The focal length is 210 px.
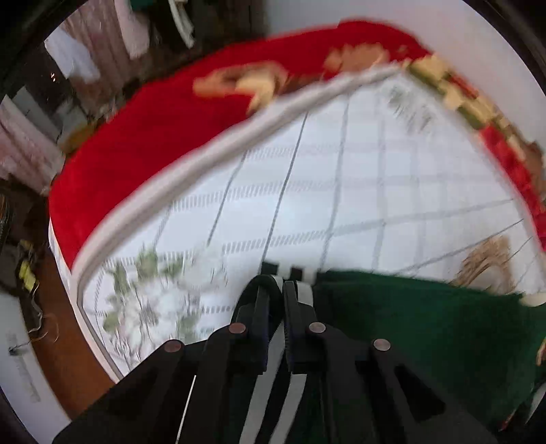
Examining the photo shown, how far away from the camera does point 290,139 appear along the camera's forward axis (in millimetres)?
245

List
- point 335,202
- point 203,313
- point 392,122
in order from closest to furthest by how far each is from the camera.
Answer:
point 203,313 → point 335,202 → point 392,122

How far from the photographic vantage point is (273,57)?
302 mm

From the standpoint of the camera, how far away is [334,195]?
22.0 centimetres

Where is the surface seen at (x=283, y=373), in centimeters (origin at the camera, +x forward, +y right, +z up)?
(13.5, 0.8, -11.0)

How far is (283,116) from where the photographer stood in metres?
0.258

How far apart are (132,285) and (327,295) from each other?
0.649 ft

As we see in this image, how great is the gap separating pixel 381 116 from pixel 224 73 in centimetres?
26.8

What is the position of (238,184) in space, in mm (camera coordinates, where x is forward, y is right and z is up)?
(223, -38, 50)

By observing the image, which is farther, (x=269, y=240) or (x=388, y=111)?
(x=388, y=111)

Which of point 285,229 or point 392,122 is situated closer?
point 285,229

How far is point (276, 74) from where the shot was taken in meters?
0.285

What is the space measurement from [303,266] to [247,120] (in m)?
0.204

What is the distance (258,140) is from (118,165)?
204 millimetres

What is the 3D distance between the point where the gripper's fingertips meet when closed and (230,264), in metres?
0.077

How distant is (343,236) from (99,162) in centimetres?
36.1

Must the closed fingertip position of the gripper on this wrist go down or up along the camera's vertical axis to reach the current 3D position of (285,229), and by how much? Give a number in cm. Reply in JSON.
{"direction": "up", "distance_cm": 3.6}

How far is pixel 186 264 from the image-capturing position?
19.5 cm

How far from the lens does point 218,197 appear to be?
218 mm

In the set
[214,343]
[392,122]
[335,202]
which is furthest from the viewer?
[392,122]

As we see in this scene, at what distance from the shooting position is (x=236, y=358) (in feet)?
0.215

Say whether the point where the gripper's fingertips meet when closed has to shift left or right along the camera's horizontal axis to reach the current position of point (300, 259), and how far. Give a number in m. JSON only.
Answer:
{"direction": "right", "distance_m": 0.026}

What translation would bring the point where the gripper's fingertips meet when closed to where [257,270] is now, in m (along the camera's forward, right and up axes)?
(0.063, -0.015, -0.002)

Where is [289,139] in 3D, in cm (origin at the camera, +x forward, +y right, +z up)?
(24.5, 2.0, 11.4)

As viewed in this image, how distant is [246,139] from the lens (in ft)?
0.802

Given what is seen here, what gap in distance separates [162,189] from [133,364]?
20.6 centimetres
